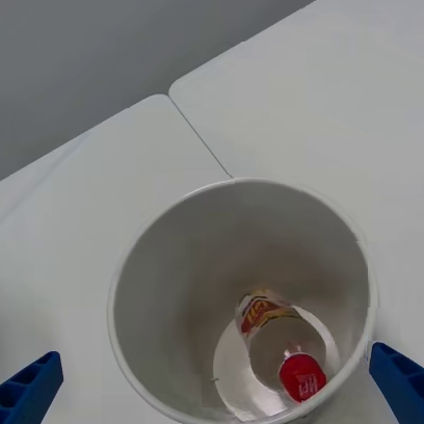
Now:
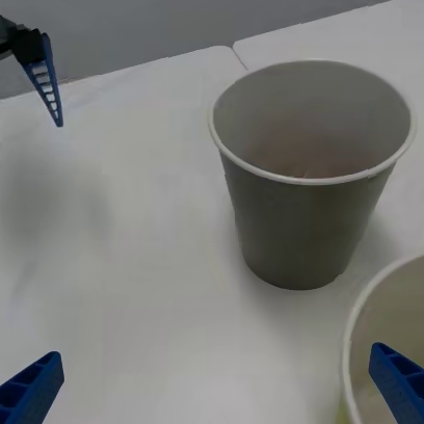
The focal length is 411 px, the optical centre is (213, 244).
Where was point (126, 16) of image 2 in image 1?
[55, 68]
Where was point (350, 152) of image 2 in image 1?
[308, 263]
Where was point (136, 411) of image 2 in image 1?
out of view
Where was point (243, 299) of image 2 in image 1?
out of view
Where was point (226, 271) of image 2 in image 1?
hidden
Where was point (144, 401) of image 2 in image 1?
out of view
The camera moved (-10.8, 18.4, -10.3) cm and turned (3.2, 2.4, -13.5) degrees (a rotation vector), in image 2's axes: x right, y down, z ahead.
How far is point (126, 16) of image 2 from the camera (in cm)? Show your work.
Same point in image 1: (55, 68)
Lens distortion: small
With the camera's turn undone = (55, 68) rotated by (-3.2, -2.4, 13.5) degrees = (82, 59)
Shift in x = 82 - 126 = -44 px
Pixels from centre = 82 - 213 = -131 px
Depth = (focal length * move right - pixels from centre * move ahead) / shift = (411 * (-10.8) - (-131) * (-10.3)) / (-44) = (-4438.8 - 1349.3) / (-44) = -5788.1 / (-44) = 131.5 cm
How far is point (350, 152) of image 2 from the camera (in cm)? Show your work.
Same point in image 1: (308, 263)
Lens distortion: small
With the camera's turn undone = (308, 263) rotated by (-3.2, -2.4, 13.5) degrees = (281, 305)
Shift in y = 305 - 152 = 153 px
Pixels from centre = 305 - 244 = 61 px
Depth = (focal length * move down - pixels from centre * move ahead) / shift = (411 * 18.4 - 61 * (-10.3)) / 153 = (7562.4 - (-628.3)) / 153 = 8190.7 / 153 = 53.5 cm
